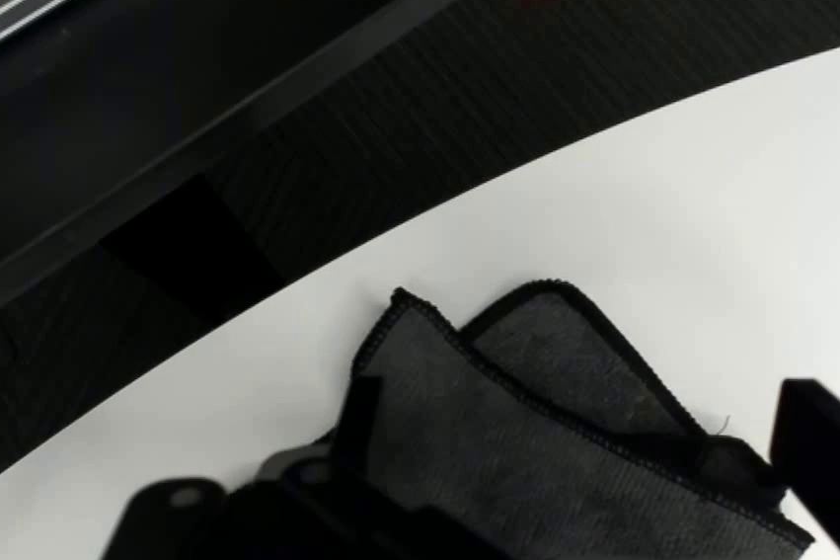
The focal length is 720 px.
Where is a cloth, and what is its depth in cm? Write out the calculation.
Position in the image: (485, 435)
Opposite edges: (366, 337), (807, 545)
Size in pixels = √((807 − 366)² + (545 − 337)²) = 488 px
Real size ≈ 15.2 cm
Distance from the camera = focal length × real size ÷ size in pixels = 720 × 15.2 ÷ 488 = 22.4 cm
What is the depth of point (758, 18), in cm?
116.0
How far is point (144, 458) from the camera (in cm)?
26.1
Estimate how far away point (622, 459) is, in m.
0.238
